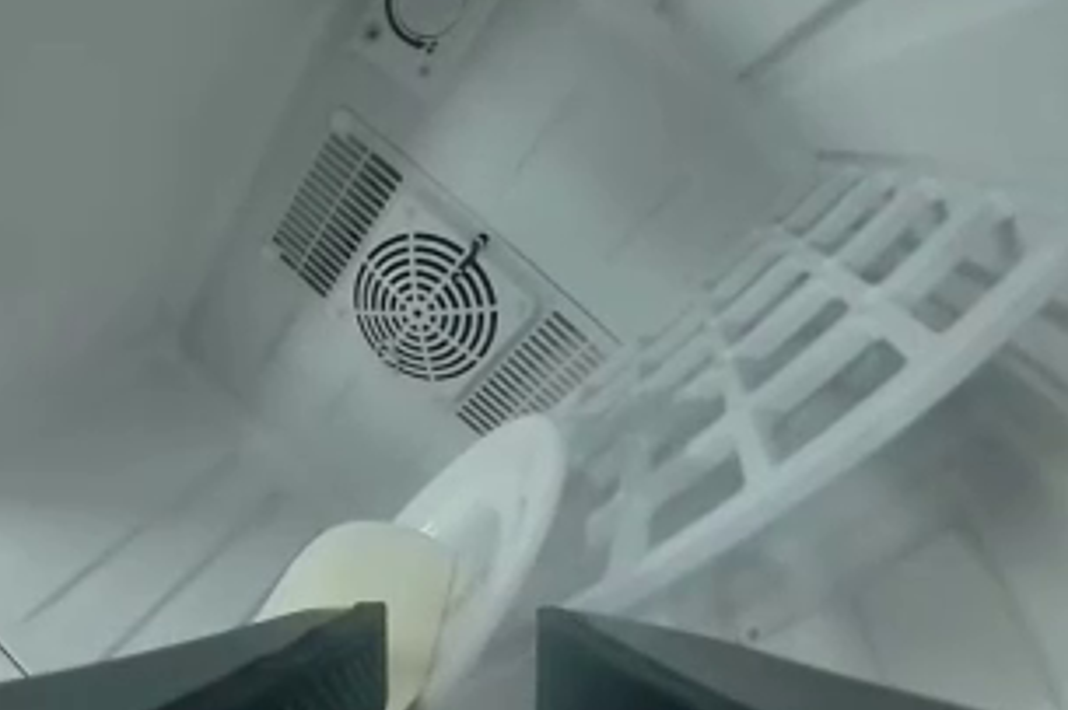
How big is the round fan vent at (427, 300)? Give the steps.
True size: about 8.0 cm
Edge pixels: (427, 232), (427, 382)
Size in pixels = 382 - 232 = 150 px
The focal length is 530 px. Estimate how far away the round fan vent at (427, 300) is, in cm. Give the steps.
Distance from the camera = focal length * true size / size in pixels = 530 * 8.0 / 150 = 28.3 cm
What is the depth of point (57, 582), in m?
0.216
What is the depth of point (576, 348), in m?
0.259
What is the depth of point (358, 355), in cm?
30.3
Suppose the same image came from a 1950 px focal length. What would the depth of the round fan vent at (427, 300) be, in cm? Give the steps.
Distance from the camera = focal length * true size / size in pixels = 1950 * 8.0 / 150 = 104.0 cm
